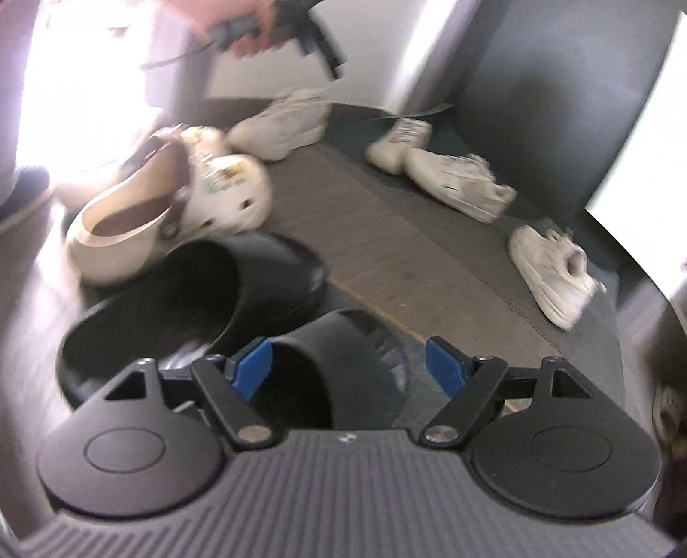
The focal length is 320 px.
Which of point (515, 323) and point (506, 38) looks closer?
point (515, 323)

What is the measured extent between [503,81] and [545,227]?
532 mm

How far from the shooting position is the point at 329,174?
592mm

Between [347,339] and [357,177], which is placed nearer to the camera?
[347,339]

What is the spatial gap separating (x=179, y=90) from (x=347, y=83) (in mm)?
494

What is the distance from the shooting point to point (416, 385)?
1.027 feet

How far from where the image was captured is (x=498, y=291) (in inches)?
20.26

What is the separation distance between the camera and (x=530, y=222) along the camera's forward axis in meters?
0.927

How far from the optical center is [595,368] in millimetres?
466

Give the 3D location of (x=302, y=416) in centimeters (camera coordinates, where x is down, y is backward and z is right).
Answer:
(12.5, -24.0, -3.8)

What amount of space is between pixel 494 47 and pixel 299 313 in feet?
3.727

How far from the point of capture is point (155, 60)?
494 millimetres

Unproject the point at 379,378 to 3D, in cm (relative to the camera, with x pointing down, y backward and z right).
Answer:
(9.2, -24.6, 2.5)

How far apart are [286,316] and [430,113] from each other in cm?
92.7

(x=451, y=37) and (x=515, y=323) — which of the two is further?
(x=451, y=37)

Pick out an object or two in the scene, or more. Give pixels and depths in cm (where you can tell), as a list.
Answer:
- black slipper (318, 369)
- cream clog (172, 206): 24.8 cm

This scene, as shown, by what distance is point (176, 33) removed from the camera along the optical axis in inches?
16.52

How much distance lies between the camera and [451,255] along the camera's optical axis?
54.1 cm
